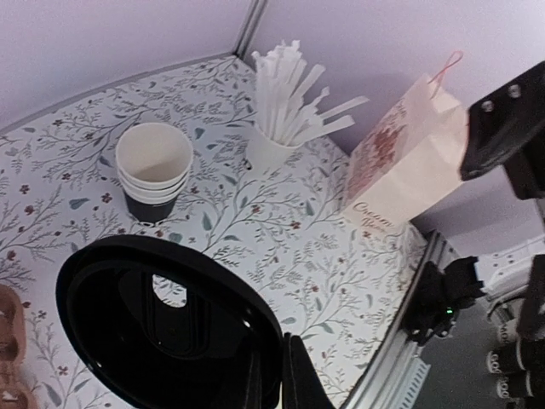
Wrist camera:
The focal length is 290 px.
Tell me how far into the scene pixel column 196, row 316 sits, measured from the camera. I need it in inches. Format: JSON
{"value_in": 4}
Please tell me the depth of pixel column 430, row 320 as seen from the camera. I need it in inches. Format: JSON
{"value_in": 18}
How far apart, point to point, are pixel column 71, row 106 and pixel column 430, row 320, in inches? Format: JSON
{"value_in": 31}
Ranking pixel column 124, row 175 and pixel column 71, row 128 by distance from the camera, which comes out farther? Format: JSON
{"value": "pixel column 71, row 128"}
